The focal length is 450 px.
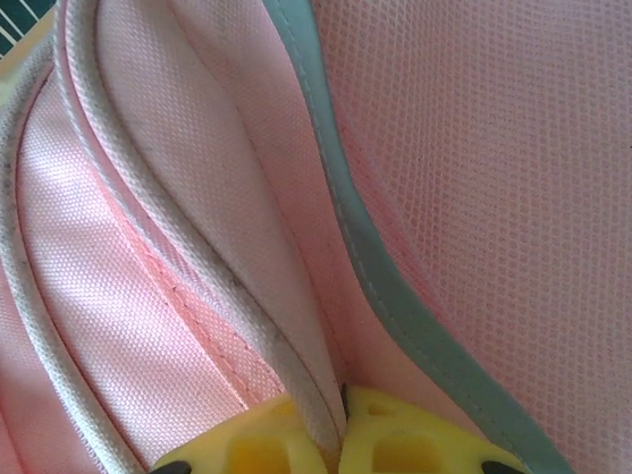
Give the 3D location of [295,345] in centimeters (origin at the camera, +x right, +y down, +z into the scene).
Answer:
(-0.3, 1.8, 7.5)

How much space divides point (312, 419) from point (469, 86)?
0.260ft

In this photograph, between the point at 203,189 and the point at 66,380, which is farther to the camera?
the point at 66,380

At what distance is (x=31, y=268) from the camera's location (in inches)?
4.16

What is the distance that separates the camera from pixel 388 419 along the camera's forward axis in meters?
0.074

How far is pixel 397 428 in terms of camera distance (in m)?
0.071

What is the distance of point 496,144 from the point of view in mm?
100

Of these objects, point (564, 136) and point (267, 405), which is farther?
point (564, 136)

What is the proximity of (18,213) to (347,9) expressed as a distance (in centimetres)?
8.9

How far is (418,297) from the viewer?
8.9cm

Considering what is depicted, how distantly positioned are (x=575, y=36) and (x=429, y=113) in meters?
0.041

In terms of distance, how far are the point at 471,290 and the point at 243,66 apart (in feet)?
0.217

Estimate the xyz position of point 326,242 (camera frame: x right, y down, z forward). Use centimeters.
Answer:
(0.2, 0.1, 8.9)

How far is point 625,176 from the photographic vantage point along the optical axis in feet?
0.339

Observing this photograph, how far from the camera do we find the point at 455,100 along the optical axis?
0.333 ft

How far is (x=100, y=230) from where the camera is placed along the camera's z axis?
0.099 metres

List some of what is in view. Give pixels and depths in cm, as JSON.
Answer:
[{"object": "piping", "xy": [316, 409], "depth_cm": 7.8}]
